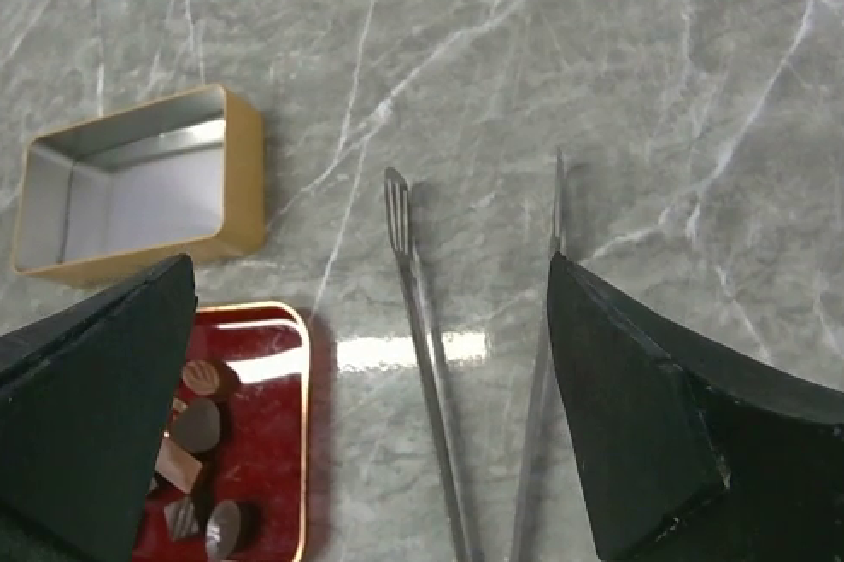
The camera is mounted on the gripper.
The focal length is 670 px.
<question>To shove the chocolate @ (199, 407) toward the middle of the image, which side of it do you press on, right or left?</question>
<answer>Left.</answer>
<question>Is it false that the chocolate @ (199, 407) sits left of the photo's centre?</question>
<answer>No.</answer>
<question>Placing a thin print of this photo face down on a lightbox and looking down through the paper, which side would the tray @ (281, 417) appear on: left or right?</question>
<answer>Right.</answer>
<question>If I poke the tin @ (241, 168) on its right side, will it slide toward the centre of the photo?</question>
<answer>No.</answer>
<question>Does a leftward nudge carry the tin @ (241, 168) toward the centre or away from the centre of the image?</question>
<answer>Away from the centre.</answer>
